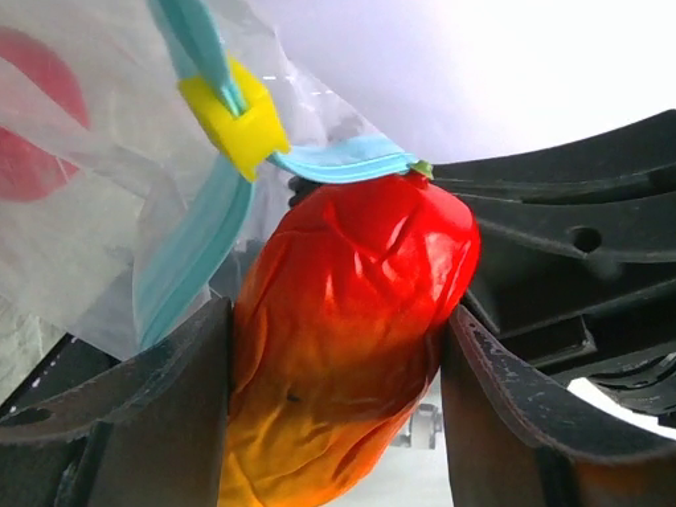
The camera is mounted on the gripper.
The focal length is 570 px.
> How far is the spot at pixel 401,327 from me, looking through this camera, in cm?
12.3 centimeters
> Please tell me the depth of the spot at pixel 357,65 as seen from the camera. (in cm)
63.6 centimeters
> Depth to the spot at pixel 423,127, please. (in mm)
658 millimeters
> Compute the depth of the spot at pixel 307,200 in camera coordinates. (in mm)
129 millimeters
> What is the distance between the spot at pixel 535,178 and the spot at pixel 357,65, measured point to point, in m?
0.508 meters
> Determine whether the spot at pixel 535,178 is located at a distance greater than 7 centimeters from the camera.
Yes
